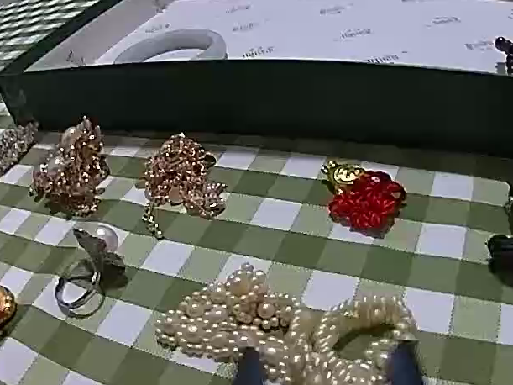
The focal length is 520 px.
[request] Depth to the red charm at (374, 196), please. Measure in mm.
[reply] 169 mm, roughly.
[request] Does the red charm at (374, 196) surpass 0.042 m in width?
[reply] no
